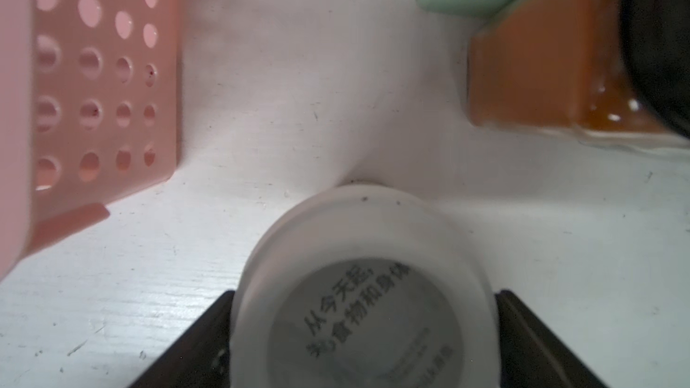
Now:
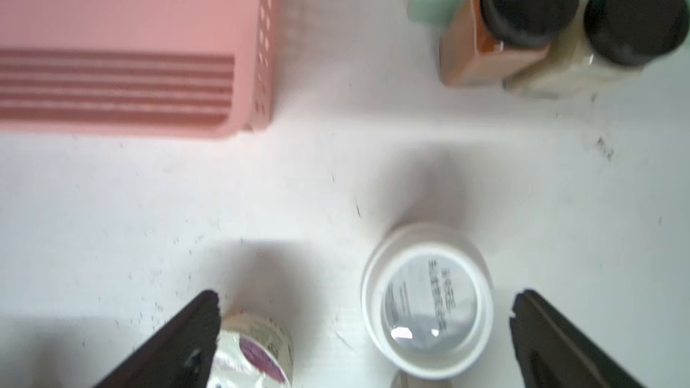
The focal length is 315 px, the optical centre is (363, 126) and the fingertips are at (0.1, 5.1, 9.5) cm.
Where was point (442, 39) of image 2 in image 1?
[476, 41]
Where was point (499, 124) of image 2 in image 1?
[556, 188]
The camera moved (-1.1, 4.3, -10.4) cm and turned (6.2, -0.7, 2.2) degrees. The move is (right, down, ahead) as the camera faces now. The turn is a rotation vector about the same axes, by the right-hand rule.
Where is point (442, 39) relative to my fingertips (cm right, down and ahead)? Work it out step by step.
In image 1: (476, 41)
Lens distortion: small
Corrected for the turn = (476, 41) rotated by (-6.2, 0.7, -2.2) degrees = (475, 72)
Shift in x = 475 − 442 = 33 px
Pixels from centre = 475 − 363 = 112 px
Depth = (focal length × move right − pixels from centre × move ahead) ÷ shift = (315 × (-1.1) − 112 × (-10.4)) ÷ 33 = (-346.5 − (-1164.8)) ÷ 33 = 818.3 ÷ 33 = 24.8 cm
Right of the camera ≈ 6.1 cm
Down from the camera ≈ -6.4 cm
Offset = (right, down, depth) − fingertips = (6.1, -6.4, 24.8) − (0.1, 5.1, 9.5) = (6.0, -11.5, 15.3) cm
Would closing now pinch that exact spot? no
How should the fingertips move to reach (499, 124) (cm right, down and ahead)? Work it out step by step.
In image 1: (556, 188)
Lens distortion: small
Corrected for the turn = (556, 188) rotated by (-6.2, 0.7, -2.2) degrees = (570, 217)
Shift in y = 217 − 124 = 93 px
Pixels from centre = 217 − 126 = 91 px
Depth = (focal length × move down − pixels from centre × move ahead) ÷ shift = (315 × 4.3 − 91 × (-10.4)) ÷ 93 = (1354.5 − (-946.4)) ÷ 93 = 2300.9 ÷ 93 = 24.7 cm
Right of the camera = (x − centre x) × depth ÷ focal length = (499 − 363) × 24.7 ÷ 315 = 10.7 cm
Down from the camera = (y − centre y) × depth ÷ focal length = (124 − 126) × 24.7 ÷ 315 = -0.2 cm
Offset = (right, down, depth) − fingertips = (10.7, -0.2, 24.7) − (0.1, 5.1, 9.5) = (10.6, -5.3, 15.2) cm
Would closing now pinch that exact spot? no
